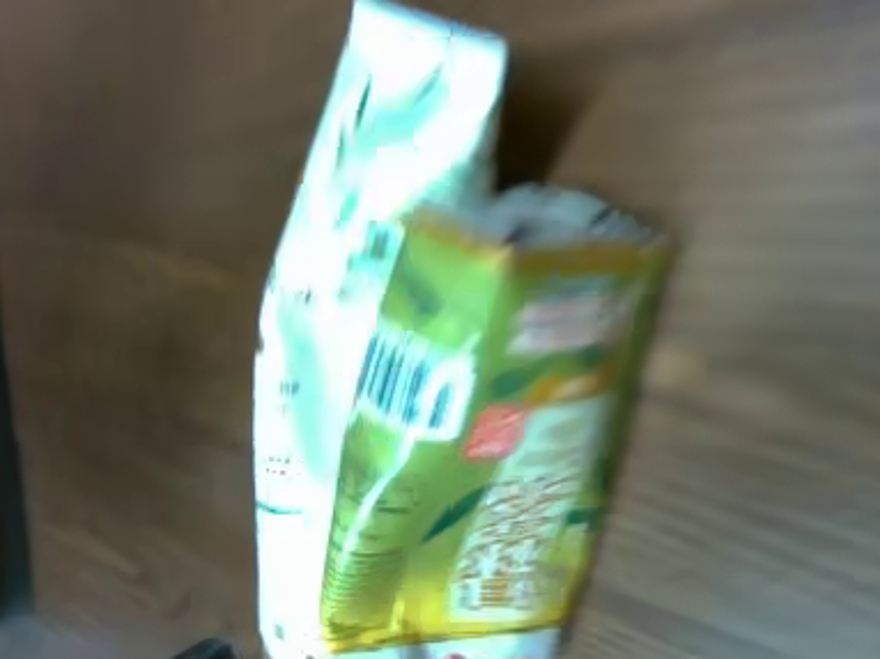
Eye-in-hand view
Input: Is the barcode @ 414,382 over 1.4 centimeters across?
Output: Yes
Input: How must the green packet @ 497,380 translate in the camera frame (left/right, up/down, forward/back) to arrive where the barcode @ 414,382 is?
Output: 1.8 centimeters to the left, then 0.1 centimeters down, then 0.1 centimeters back
